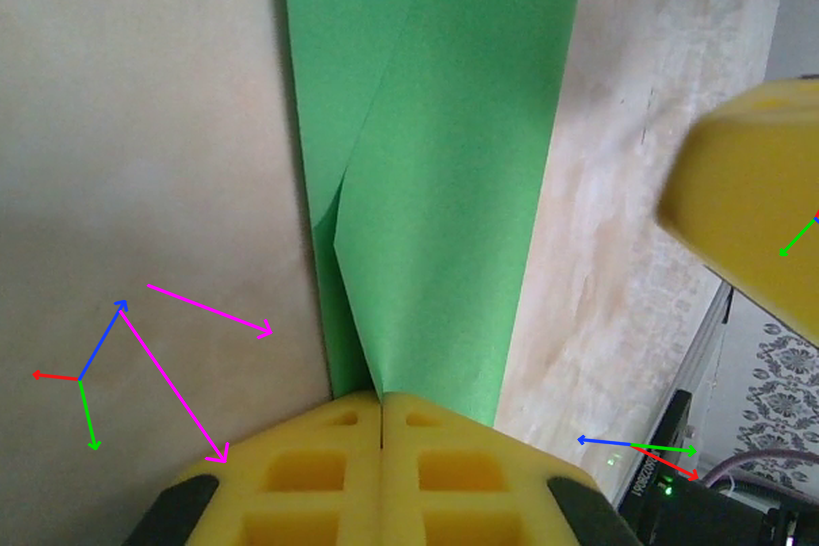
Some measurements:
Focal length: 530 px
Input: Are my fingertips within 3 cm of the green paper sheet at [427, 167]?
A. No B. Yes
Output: A
